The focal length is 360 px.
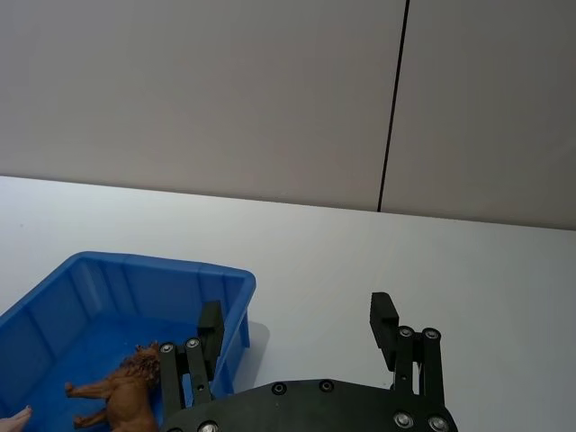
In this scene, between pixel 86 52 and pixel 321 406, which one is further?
pixel 86 52

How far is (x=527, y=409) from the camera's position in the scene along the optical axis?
0.905 feet

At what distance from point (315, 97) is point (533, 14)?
252 mm

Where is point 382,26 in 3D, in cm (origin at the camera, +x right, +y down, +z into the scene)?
(11.4, -22.5, 41.6)

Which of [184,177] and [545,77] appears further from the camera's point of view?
[184,177]

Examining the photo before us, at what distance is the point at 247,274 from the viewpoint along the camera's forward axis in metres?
0.305

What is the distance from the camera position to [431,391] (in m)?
0.130

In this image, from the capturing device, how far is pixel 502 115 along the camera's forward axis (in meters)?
0.434

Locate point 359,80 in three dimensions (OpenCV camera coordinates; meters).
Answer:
(0.094, -0.174, 0.452)

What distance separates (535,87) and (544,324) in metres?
0.267

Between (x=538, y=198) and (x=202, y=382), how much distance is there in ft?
1.675

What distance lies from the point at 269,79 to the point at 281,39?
5.2cm

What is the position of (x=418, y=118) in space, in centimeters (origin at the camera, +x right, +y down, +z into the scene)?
(17.2, -12.8, 45.9)

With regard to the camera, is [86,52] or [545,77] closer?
[545,77]

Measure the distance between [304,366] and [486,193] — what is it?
0.356 meters

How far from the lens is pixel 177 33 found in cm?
46.9

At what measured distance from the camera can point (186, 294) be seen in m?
0.325

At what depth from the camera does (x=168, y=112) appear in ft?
1.733

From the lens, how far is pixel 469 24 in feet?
1.298

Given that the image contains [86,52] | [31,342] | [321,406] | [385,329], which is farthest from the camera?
[86,52]

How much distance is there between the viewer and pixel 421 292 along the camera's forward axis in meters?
0.388

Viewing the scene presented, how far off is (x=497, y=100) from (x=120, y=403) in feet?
1.631

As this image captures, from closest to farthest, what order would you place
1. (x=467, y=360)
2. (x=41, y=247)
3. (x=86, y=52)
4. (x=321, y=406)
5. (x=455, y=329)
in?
(x=321, y=406) < (x=467, y=360) < (x=455, y=329) < (x=41, y=247) < (x=86, y=52)
